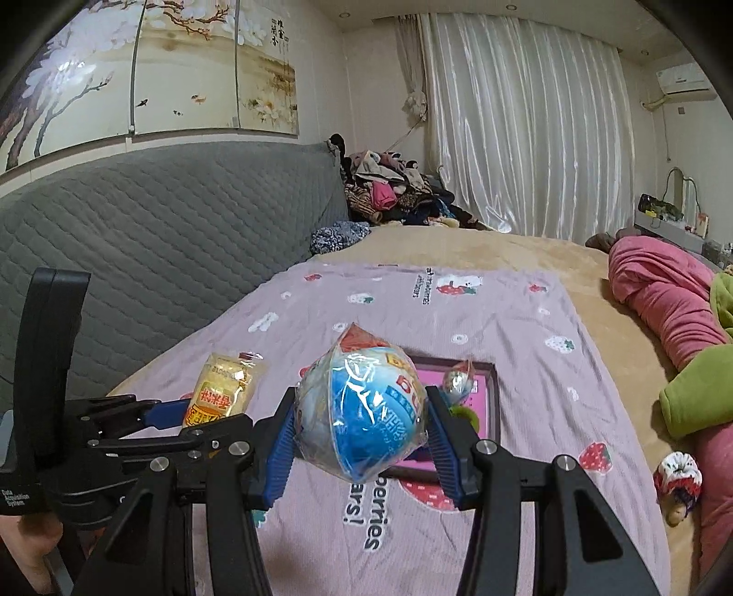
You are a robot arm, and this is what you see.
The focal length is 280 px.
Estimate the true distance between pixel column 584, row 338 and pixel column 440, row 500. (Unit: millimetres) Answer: They're about 512mm apart.
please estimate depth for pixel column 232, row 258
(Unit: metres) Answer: Approximately 0.898m.
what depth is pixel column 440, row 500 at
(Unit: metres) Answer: Its depth is about 0.296m.
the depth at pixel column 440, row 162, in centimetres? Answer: Pixel column 440, row 162 sits about 216.9cm away.
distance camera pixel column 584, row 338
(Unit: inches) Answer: The camera is 20.2in from pixel column 584, row 338.
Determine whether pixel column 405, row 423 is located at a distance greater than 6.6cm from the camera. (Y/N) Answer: Y
